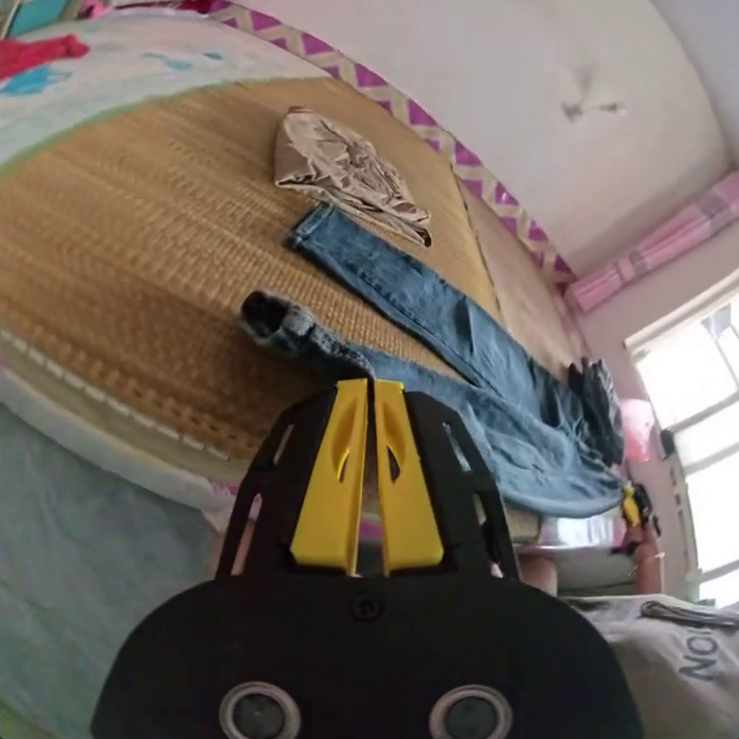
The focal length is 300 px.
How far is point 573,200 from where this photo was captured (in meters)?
1.739

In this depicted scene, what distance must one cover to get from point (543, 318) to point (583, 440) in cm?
66.2

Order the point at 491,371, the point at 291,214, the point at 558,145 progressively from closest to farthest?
the point at 291,214, the point at 491,371, the point at 558,145

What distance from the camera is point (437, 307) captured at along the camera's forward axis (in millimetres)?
553

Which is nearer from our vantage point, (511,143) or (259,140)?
(259,140)

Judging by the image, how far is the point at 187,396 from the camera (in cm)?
21.8

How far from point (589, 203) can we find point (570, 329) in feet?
3.566

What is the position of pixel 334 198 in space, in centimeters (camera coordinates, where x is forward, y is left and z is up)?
(49.1, 6.5, 31.1)

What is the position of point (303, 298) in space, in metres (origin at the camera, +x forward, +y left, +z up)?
(0.357, 0.082, 0.088)

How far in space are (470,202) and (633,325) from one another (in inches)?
62.13

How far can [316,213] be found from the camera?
43.7cm

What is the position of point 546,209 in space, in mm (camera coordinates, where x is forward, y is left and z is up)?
(1857, -1351, 1237)

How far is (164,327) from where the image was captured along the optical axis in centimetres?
23.1

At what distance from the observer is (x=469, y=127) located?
1521mm

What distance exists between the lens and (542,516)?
0.480 meters

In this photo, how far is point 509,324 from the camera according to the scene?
823 mm

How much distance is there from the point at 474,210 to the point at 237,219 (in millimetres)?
1422

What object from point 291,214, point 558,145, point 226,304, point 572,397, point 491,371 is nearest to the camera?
point 226,304

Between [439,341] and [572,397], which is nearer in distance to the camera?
[439,341]

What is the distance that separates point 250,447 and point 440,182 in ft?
4.590

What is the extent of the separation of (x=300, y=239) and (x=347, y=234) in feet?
0.401

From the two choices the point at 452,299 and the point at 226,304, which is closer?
the point at 226,304

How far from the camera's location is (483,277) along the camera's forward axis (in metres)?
0.844
